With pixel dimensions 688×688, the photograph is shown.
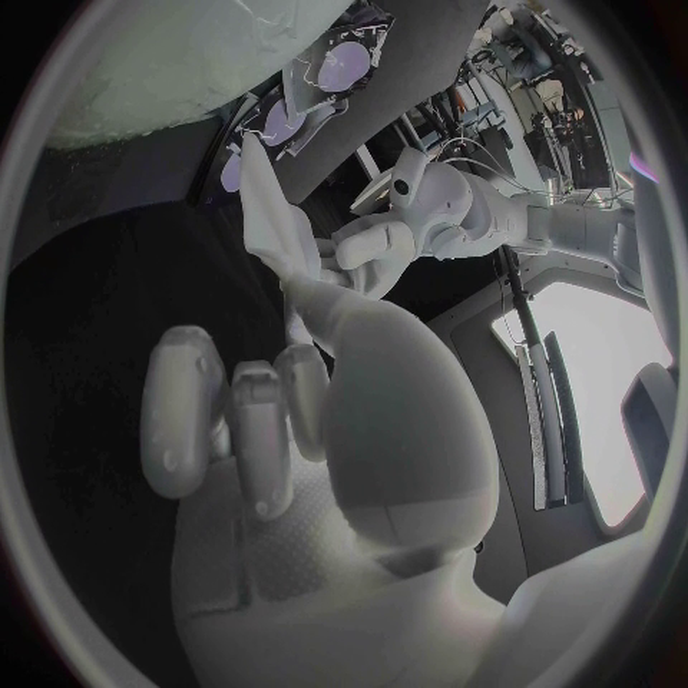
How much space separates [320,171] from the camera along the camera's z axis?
1.530ft

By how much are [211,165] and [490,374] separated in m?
2.03

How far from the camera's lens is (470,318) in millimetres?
2108

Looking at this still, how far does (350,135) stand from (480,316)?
236.4cm

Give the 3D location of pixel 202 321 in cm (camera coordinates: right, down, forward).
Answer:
(-38.9, -4.9, 46.8)

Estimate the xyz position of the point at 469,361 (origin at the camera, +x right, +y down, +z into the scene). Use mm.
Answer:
(1338, 155, 1711)

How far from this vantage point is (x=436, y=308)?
2712mm

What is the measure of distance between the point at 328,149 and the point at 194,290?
19.11 inches

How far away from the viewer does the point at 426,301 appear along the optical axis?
2743 millimetres

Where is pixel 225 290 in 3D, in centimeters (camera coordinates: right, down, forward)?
(-37.7, -14.1, 56.6)

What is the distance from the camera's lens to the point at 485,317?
1.93 m

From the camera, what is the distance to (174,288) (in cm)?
40.4

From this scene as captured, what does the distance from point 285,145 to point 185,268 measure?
1.372ft

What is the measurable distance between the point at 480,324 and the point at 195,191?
8.356 feet

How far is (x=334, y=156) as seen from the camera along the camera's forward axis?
0.44 meters

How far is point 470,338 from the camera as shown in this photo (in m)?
1.89

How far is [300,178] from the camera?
1.412 ft
